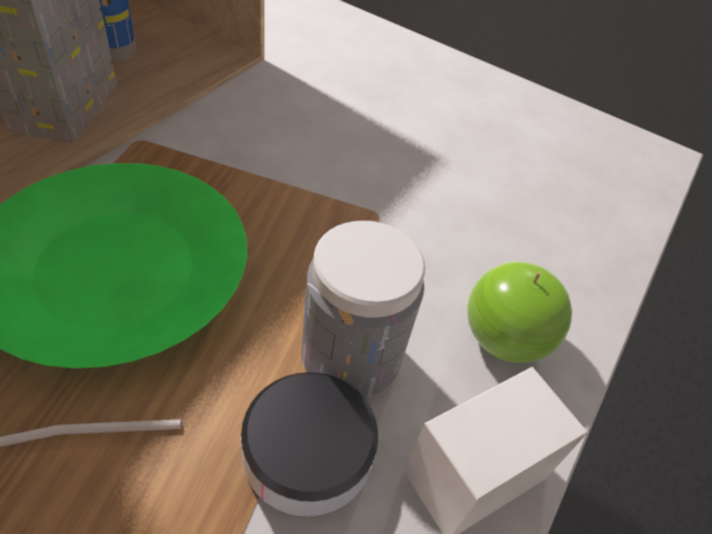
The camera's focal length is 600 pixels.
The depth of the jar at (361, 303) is 34.3 cm.
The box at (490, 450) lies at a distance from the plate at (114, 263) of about 31.8 cm.
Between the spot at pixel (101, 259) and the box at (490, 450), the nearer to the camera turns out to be the box at (490, 450).
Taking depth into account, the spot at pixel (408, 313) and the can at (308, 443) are 9.9 cm apart.
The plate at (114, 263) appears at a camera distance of 47.4 cm.
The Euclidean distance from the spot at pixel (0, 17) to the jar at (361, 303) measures 37.7 cm.
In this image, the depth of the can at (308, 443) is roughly 36.3 cm.
